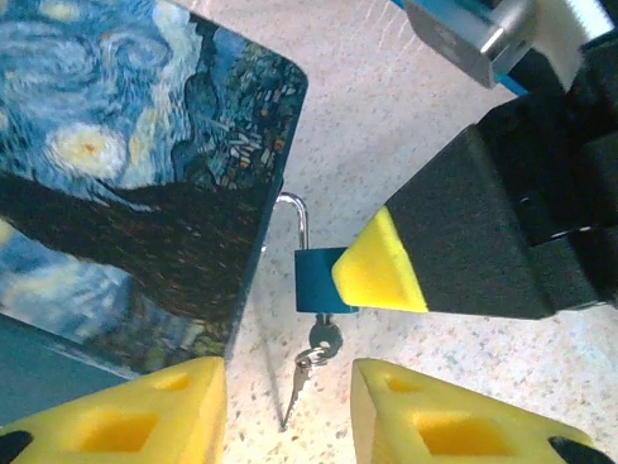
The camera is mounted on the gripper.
To aim the arm at the key near (296, 387), jog it 0.1 in to the right and 3.5 in down.
Along where the gripper points, the separation between its tips and the key near (296, 387) is 3.1 in.
